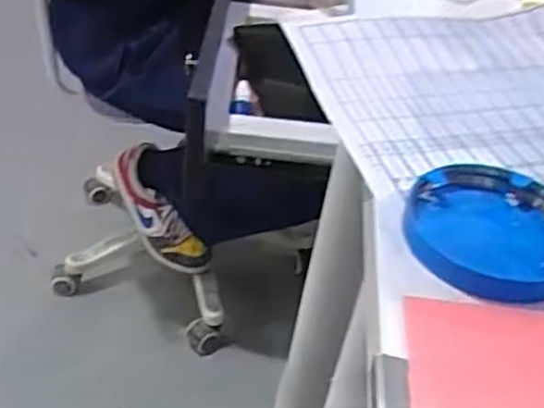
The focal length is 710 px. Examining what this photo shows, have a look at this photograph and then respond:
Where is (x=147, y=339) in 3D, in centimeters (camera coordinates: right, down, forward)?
(-25.2, 27.3, 140.2)

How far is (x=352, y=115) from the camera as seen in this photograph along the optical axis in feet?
1.32

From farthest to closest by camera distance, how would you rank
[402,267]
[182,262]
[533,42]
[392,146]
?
1. [182,262]
2. [533,42]
3. [392,146]
4. [402,267]

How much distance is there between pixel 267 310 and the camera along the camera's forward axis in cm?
144.2

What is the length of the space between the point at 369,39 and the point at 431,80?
50mm

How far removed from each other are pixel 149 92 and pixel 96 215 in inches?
26.41

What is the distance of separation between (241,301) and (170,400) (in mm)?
249

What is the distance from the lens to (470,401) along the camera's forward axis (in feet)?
0.85

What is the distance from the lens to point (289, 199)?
1091mm

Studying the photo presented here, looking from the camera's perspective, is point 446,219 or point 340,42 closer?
point 446,219

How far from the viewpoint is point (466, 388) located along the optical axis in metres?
0.26

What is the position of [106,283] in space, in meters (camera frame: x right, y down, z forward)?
(-0.339, 0.163, 1.422)

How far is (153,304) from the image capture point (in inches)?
55.17

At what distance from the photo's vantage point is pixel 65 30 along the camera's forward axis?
1.05m

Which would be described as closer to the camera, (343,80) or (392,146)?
(392,146)

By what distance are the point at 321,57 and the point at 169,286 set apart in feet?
3.27

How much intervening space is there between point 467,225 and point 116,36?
81.2cm

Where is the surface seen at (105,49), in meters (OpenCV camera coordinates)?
(-0.249, -0.230, 1.048)

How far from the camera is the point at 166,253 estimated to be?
132.1cm

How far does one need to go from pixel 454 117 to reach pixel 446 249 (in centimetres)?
12.1

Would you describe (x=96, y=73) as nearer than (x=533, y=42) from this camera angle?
No

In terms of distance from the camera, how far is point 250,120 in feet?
2.15

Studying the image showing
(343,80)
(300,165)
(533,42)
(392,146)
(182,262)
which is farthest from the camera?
(182,262)
